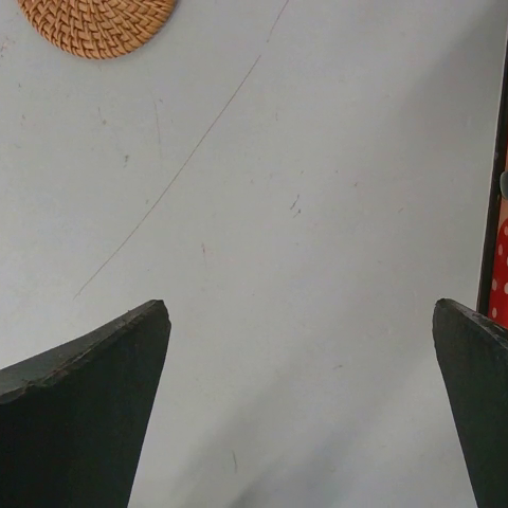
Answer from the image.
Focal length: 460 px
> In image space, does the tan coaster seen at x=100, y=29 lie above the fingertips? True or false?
true
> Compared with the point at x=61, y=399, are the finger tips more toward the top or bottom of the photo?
top
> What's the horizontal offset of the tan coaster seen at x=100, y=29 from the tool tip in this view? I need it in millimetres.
left by 118 mm
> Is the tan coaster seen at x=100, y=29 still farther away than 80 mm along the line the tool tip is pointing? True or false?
true
